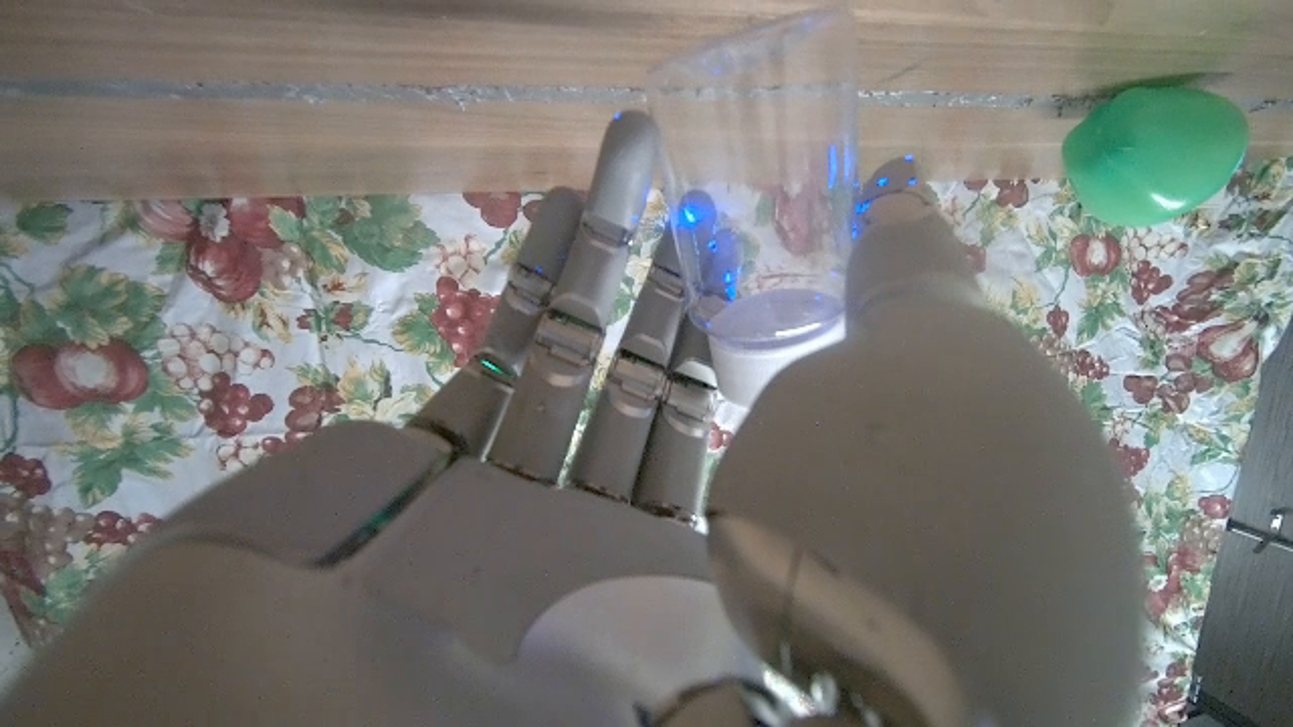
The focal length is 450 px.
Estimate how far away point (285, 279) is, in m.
0.434
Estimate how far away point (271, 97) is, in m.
0.198
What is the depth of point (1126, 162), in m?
0.252
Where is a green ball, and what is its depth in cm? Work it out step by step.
Position in the image: (1156, 148)
Edge pixels: (1132, 90), (1185, 212)
Size in pixels = √((1185 - 1132)² + (212 - 90)²) = 133 px
Actual size ≈ 7.2 cm
Depth = focal length · actual size / size in pixels = 450 · 7.2 / 133 = 24.4 cm
